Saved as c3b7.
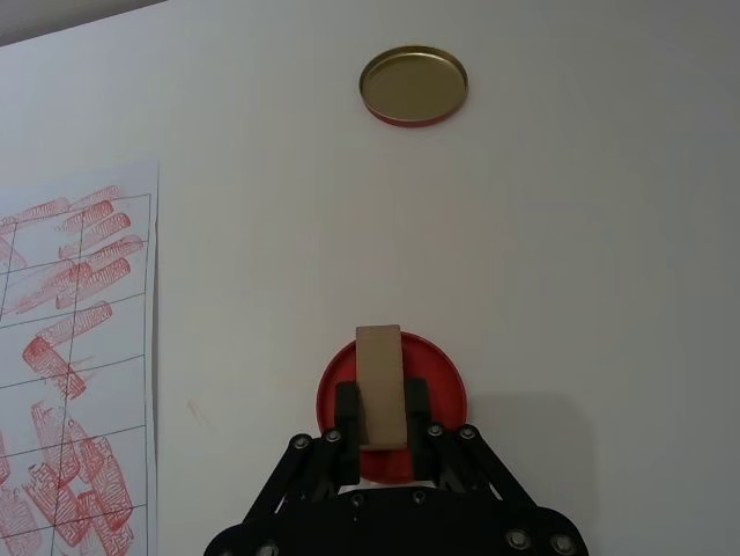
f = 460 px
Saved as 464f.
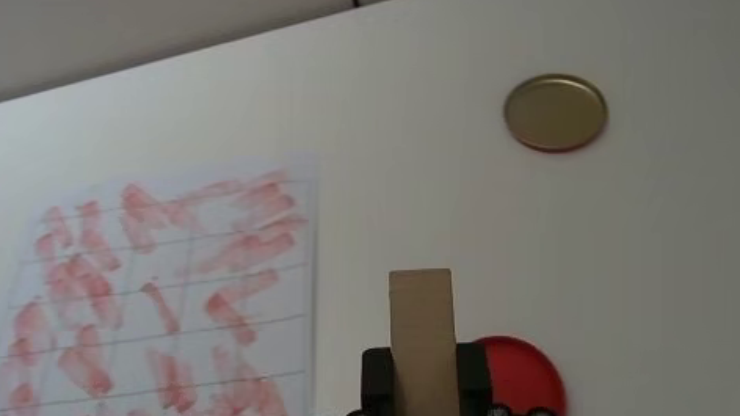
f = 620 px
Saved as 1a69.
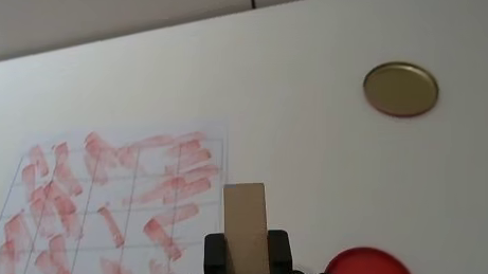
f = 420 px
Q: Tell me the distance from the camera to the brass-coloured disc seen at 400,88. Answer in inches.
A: approximately 15.2 in
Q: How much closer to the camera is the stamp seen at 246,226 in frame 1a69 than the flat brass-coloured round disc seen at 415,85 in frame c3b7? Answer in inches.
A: 4.9 in
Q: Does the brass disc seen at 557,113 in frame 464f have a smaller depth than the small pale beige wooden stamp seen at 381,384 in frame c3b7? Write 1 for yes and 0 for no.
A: 0
